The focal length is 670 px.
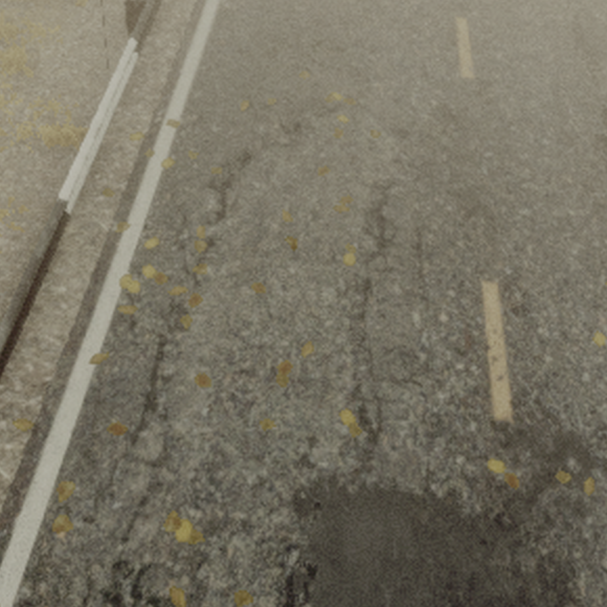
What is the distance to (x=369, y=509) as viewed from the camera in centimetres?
543

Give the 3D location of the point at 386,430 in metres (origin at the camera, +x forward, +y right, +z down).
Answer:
(5.80, 0.72, 1.04)

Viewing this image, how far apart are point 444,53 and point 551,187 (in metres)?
2.66

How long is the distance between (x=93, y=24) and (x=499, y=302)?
6.34m

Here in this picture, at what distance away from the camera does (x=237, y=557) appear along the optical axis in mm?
5163

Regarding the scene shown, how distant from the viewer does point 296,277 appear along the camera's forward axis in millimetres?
6581

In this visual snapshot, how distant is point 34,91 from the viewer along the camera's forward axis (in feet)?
25.8

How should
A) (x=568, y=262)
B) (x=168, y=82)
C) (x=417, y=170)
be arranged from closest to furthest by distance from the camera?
(x=568, y=262) < (x=417, y=170) < (x=168, y=82)

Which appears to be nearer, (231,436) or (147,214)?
(231,436)

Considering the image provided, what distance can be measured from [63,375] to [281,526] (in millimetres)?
2201

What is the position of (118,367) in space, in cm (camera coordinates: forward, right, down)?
(592, -154, 50)

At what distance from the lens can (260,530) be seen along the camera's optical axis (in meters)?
5.28

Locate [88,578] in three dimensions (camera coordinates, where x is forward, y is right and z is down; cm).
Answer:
(503, -145, 185)

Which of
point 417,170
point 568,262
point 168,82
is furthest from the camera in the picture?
point 168,82

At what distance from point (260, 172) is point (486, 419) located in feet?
11.5

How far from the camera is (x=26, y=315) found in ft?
20.3

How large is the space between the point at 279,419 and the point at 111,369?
4.85 feet

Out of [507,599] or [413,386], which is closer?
[507,599]

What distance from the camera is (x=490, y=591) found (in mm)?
5197

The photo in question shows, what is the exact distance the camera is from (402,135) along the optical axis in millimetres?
7917

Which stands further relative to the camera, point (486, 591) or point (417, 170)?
point (417, 170)

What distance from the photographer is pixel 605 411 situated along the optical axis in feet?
20.3

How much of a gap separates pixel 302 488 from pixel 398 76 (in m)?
5.57
